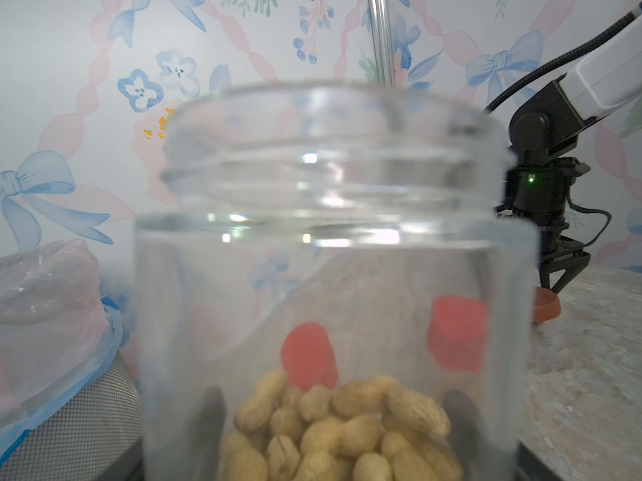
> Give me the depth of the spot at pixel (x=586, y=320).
approx. 15.5 in
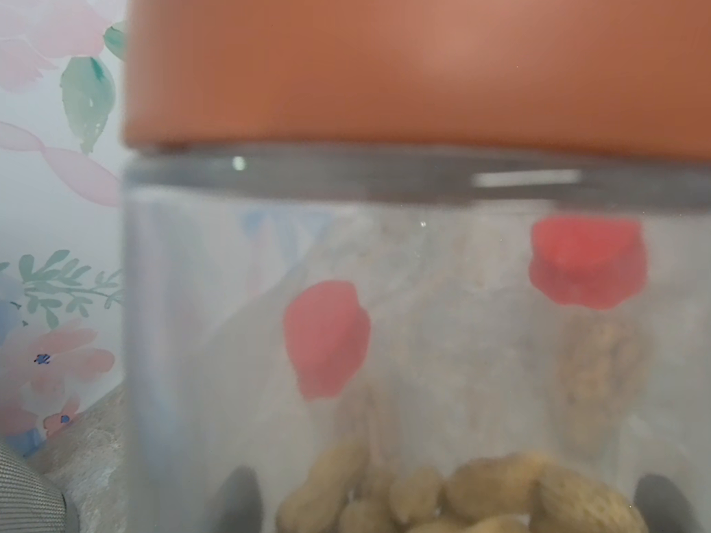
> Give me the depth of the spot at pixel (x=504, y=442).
approx. 2.9 in
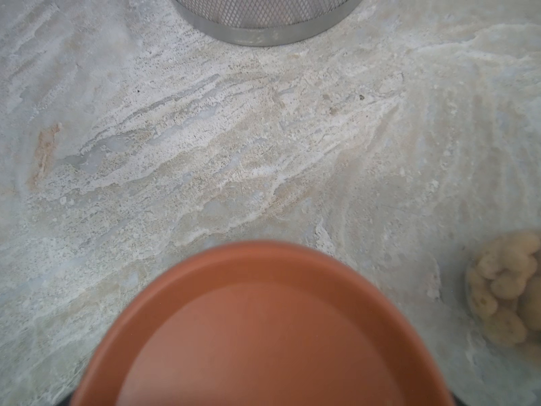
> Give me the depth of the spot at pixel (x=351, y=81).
approx. 7.7 in
